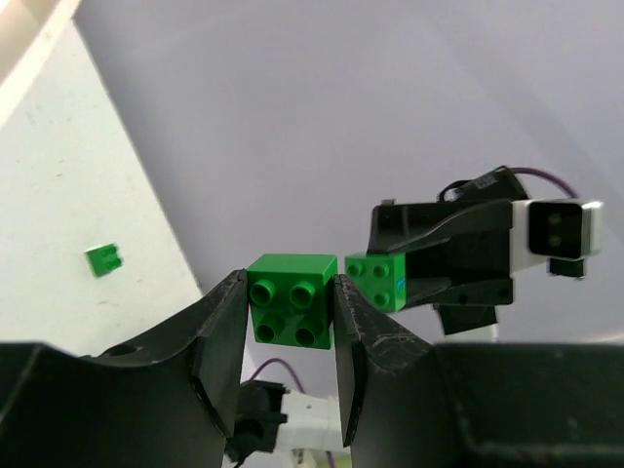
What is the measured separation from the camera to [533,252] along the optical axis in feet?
0.960

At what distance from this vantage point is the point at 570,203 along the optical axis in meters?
0.269

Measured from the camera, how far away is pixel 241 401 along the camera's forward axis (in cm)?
50.8

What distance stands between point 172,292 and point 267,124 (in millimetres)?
325

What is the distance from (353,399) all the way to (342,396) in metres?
0.023

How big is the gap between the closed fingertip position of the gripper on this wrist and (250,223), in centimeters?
58.7

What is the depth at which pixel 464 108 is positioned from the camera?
63.8cm

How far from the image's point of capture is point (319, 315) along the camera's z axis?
0.442 feet

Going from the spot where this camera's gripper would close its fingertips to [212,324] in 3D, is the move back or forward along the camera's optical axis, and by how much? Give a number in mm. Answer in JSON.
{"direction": "back", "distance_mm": 59}

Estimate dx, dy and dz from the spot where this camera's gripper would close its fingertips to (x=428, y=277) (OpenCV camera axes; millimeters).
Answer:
(103, 14, 151)

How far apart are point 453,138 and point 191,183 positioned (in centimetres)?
47.2

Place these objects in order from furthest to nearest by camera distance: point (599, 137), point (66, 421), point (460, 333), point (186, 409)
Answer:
point (599, 137)
point (460, 333)
point (186, 409)
point (66, 421)

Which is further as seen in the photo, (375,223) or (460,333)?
(460,333)

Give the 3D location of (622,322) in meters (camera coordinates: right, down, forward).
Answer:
(0.631, 0.168, 0.752)

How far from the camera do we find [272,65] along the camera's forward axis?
0.631m

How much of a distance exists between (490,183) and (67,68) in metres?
0.563

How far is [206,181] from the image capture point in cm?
70.1

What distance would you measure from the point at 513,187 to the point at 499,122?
1.182 ft

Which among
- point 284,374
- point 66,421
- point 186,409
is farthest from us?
point 284,374

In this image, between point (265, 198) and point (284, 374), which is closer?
point (265, 198)

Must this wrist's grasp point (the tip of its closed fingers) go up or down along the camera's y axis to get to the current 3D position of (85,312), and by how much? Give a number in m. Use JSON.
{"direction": "down", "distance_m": 0.068}

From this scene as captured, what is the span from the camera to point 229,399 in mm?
105

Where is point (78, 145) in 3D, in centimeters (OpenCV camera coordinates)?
(-30.0, -12.2, 50.2)

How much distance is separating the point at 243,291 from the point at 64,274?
15.04 inches

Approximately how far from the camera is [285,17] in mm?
605

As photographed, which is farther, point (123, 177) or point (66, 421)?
point (123, 177)

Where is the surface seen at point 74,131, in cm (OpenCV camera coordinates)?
(-30.6, -14.2, 50.4)
